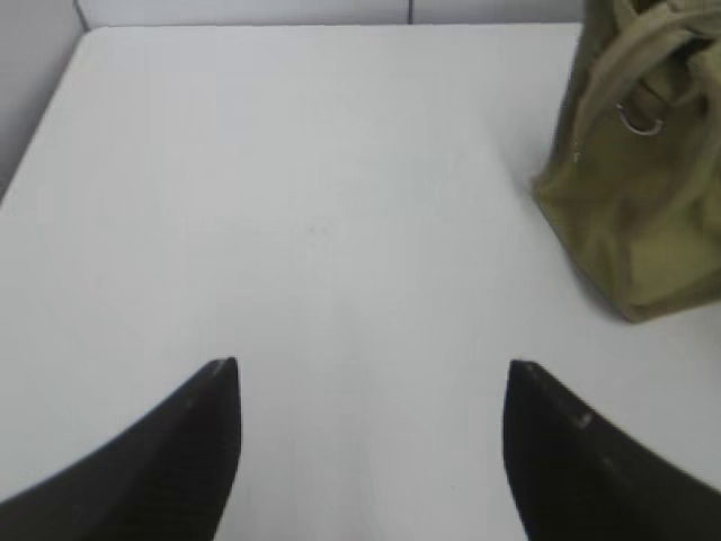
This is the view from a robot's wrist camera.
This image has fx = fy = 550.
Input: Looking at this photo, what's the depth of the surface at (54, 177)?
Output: 50 centimeters
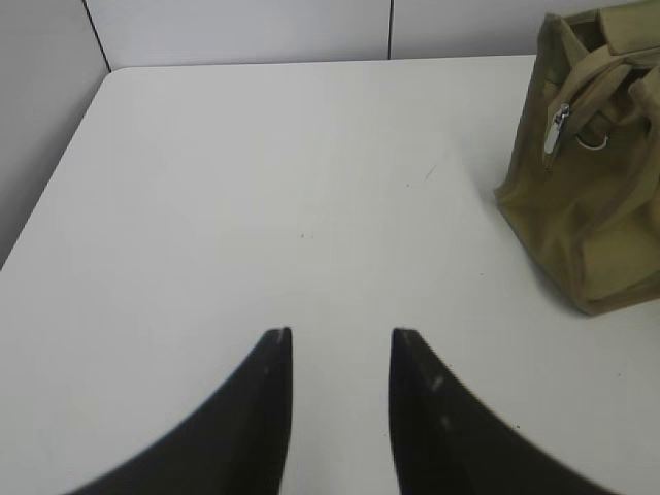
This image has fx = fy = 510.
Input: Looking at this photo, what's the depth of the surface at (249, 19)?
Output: 65 centimeters
